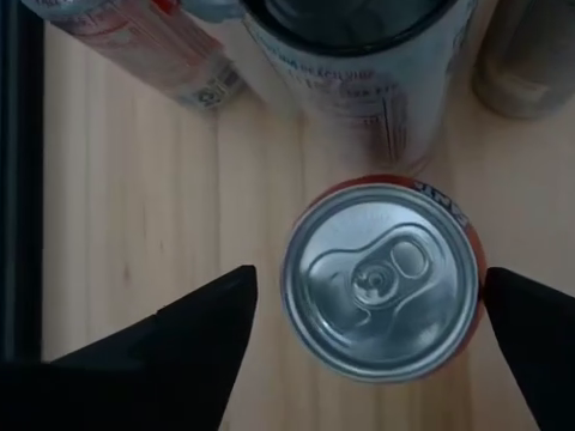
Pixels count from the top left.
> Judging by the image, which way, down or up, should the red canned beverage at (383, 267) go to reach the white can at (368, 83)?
up
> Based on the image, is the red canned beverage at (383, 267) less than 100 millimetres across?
yes
